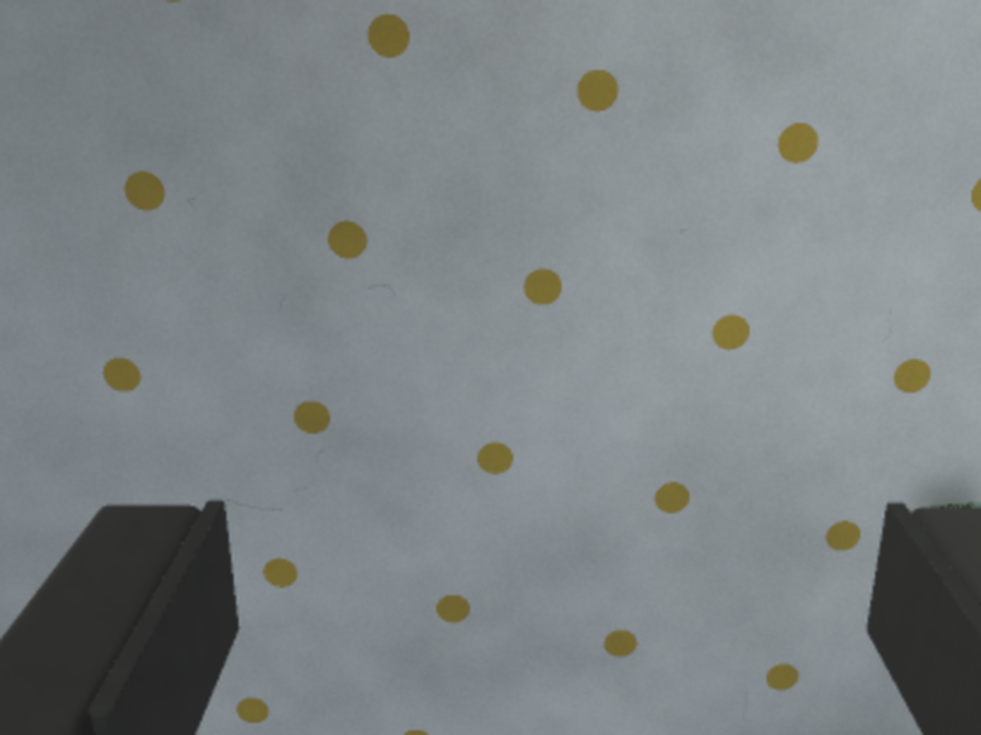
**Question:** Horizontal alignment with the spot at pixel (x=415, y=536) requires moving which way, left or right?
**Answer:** Easy: left.

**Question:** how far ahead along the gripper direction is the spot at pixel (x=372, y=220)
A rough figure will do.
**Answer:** Close to 0.09 m.

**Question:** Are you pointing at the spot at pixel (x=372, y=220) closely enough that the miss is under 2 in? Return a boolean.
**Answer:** true

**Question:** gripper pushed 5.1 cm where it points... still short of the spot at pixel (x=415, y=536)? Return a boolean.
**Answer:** true

